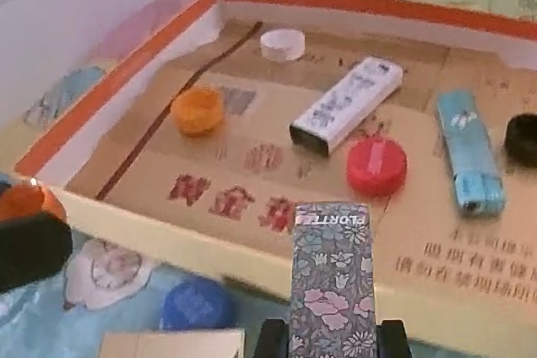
**Question:** To spot the red cap seen at (376,167) near the beginning of an edge-to-edge sweep of the photo, should the sweep begin at the right or left edge?
**Answer:** right

**Question:** Which side of the white cap seen at (281,45) is the black cap seen at (533,138) on, right or left?
**Answer:** right

**Question:** If they were matching objects, which would take up fewer pixels in this wrist-camera shot, the blue cap seen at (197,304) or the white cap seen at (281,45)?
**Answer:** the white cap

**Question:** In pixel coordinates, is x of the black cap seen at (533,138) minus x of the blue cap seen at (197,304) negative or positive?
**Answer:** positive

